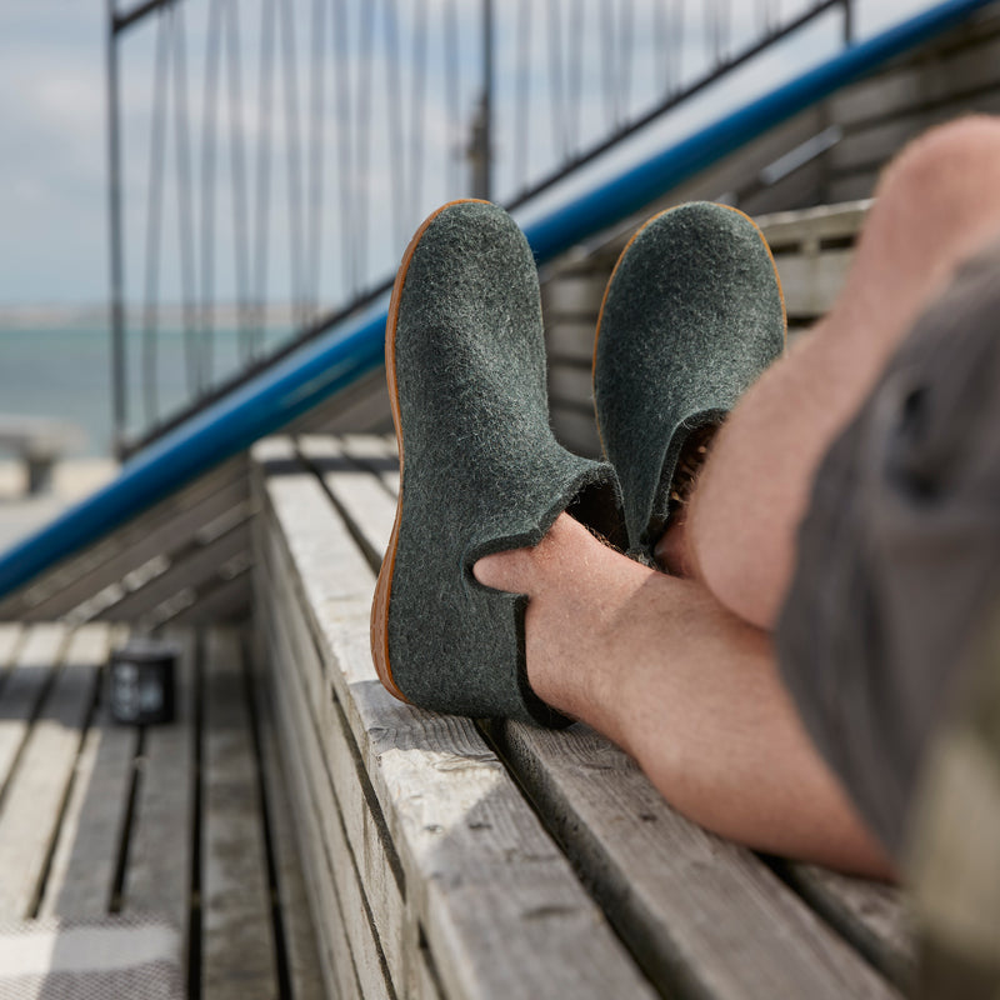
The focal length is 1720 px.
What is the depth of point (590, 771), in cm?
102.2
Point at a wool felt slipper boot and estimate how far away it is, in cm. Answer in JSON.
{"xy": [473, 466], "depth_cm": 108.3}
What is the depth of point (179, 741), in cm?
191.0
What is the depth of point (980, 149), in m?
0.85
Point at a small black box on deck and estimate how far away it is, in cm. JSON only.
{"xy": [141, 681], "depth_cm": 194.0}
